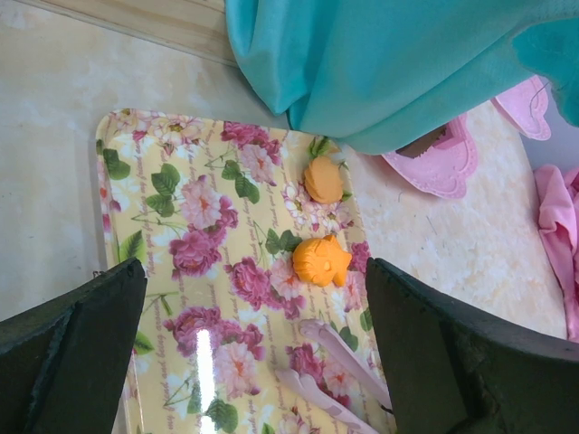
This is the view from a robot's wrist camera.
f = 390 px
- camera depth of the orange snack at column 320, row 258 (cm): 28
- the teal cloth at column 374, row 68 forward offset from the fingertips along the approach axis (cm): 13
- the orange snack at column 320, row 258 left/right of gripper: right
- the floral tray at column 209, row 208 distance from fingertips (cm): 12
- L/R offset from the jaws to the teal cloth at column 374, row 68 (cm; count right as positive): 7
